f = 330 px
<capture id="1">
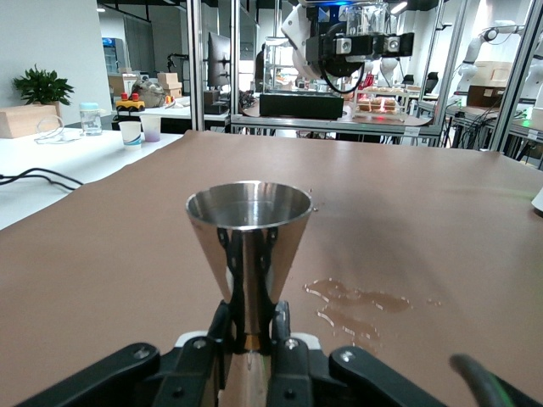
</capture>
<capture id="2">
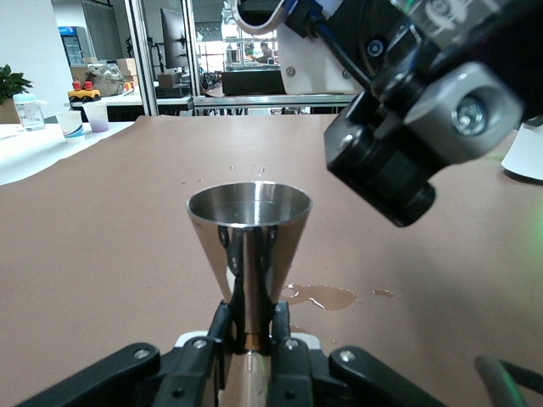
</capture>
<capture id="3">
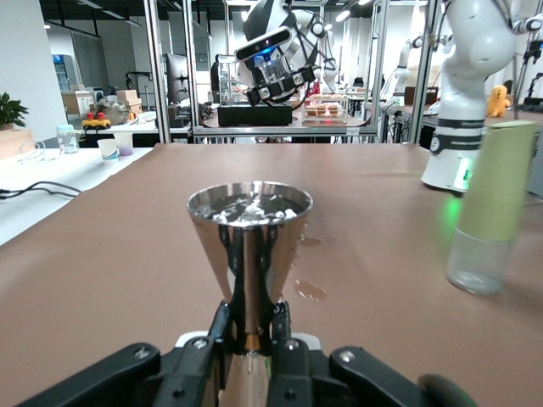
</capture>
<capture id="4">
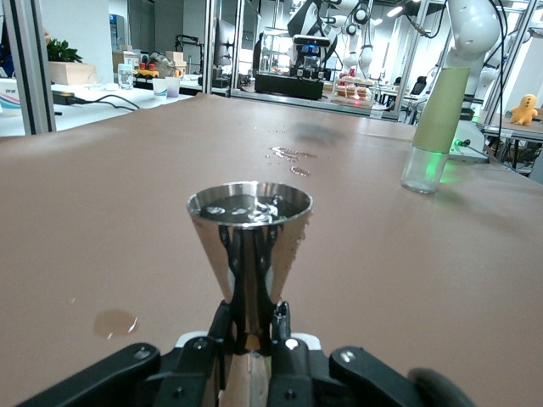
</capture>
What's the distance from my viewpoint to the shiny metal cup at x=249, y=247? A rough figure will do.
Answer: Depth: 104 mm.
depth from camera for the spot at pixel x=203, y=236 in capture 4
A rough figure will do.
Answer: Close to 110 mm.
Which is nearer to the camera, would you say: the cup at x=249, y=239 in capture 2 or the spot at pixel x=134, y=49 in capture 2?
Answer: The cup at x=249, y=239 in capture 2, by the look of it.
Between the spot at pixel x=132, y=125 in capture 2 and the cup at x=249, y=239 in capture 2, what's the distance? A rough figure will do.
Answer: Estimated: 1138 mm.
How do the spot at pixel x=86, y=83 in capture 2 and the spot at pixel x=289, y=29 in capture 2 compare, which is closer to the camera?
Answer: Pretty sure it's the spot at pixel x=289, y=29 in capture 2.
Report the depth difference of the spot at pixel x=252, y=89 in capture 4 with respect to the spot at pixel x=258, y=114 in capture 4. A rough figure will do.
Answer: It's 1045 mm farther away.
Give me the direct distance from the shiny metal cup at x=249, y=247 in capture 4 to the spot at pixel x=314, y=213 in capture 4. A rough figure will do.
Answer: I get 396 mm.
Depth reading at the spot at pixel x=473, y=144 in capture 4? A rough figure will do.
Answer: I'd estimate 1043 mm.
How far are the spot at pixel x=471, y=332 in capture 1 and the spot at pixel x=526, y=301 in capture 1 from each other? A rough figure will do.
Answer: Roughly 115 mm.
